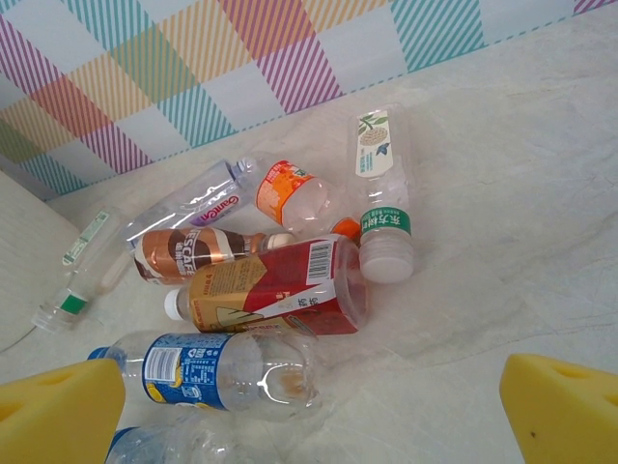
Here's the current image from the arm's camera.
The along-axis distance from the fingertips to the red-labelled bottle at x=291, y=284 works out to one hundred fifty-nine millimetres.
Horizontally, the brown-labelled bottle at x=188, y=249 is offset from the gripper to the left.
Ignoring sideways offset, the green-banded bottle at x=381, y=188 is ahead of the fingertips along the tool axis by two hundred twenty-two millimetres.
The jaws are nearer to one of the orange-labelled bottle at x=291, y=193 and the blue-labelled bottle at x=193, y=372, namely the blue-labelled bottle.
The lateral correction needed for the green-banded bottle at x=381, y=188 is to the right.
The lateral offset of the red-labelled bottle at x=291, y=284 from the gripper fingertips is twelve millimetres left.
